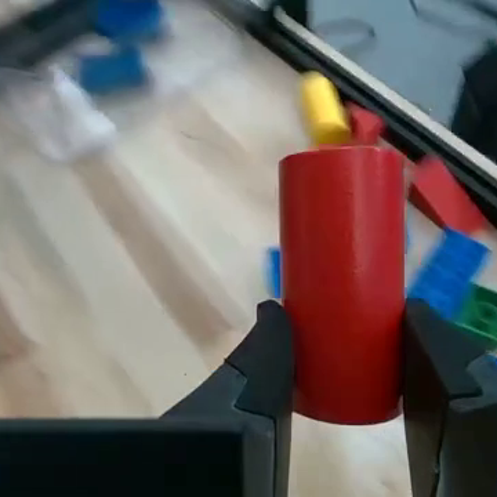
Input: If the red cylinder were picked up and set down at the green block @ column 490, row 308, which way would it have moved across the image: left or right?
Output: Right.
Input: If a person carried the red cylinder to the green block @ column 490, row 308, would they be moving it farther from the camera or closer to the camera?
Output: Farther.
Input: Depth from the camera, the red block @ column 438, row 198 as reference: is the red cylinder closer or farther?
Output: Closer.
